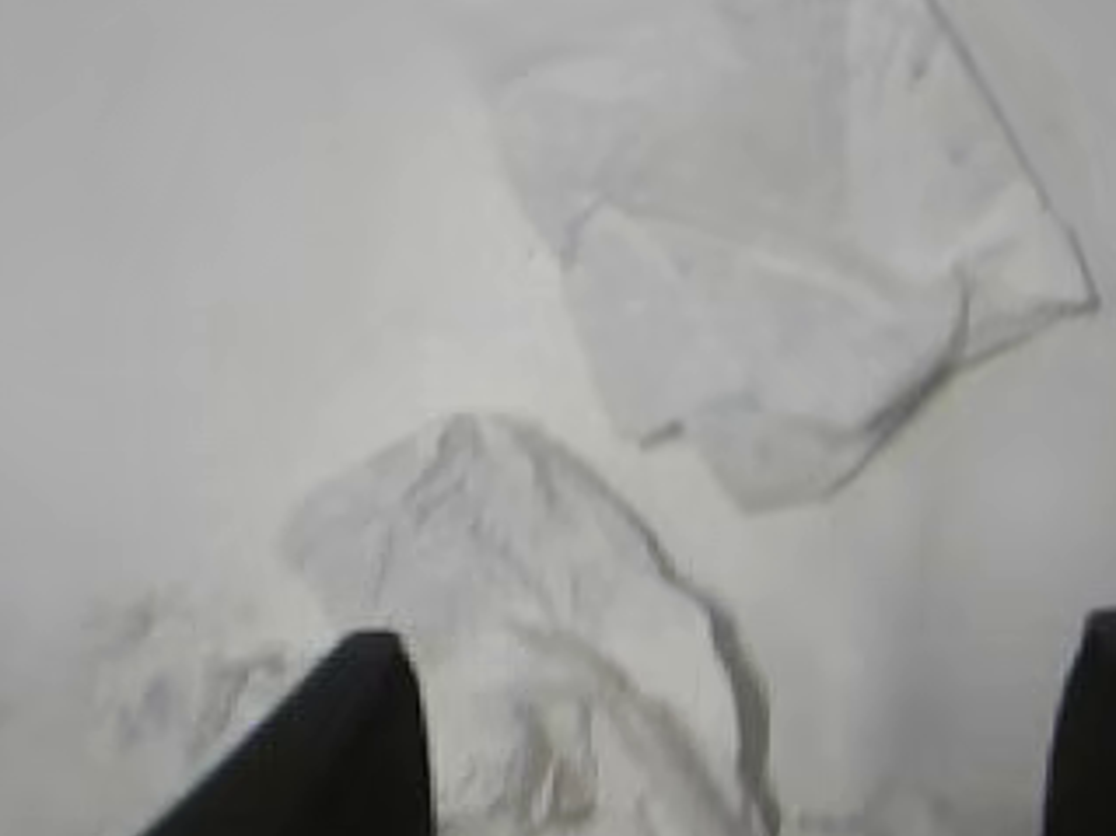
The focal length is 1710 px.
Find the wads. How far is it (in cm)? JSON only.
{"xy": [722, 299], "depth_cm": 25.8}
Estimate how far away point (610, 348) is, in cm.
26.0
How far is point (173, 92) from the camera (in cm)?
27.6
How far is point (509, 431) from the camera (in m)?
0.262
